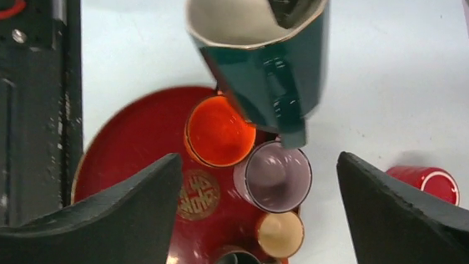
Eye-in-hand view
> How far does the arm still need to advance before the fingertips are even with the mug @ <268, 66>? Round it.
0.06 meters
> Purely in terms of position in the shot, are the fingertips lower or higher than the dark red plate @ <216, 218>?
higher
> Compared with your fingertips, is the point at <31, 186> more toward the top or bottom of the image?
bottom
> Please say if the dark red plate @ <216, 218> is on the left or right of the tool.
left
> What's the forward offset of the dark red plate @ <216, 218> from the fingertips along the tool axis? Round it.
0.10 meters
